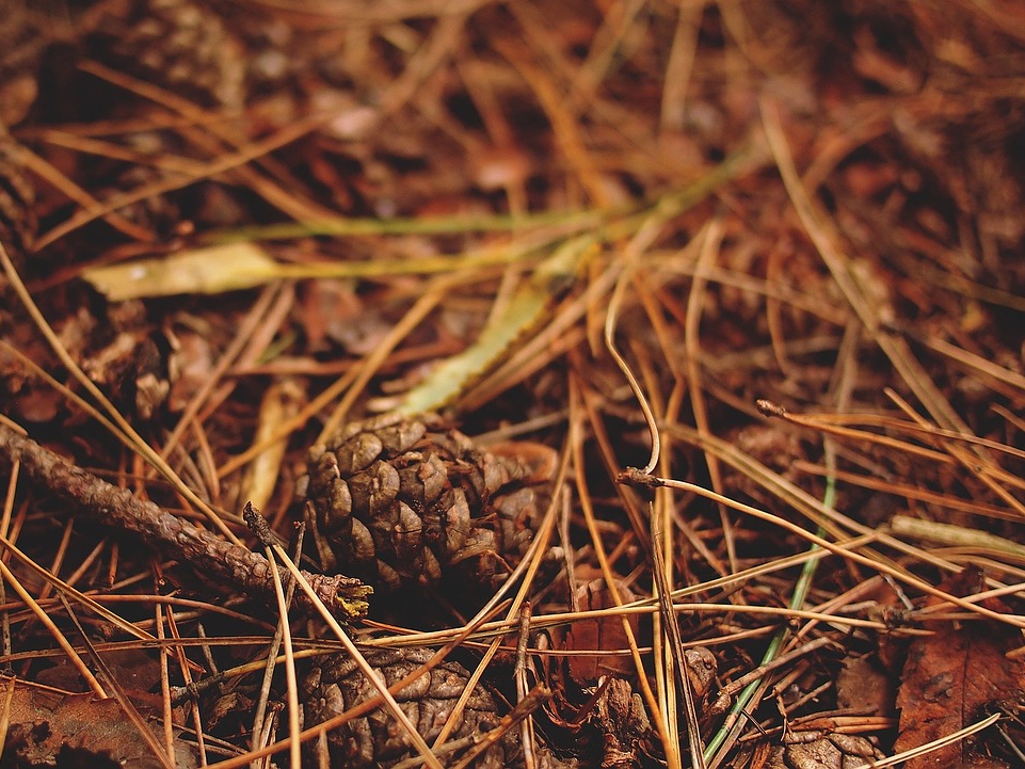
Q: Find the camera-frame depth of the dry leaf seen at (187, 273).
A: 7.2 in
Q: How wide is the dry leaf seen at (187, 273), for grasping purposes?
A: 0.3 in
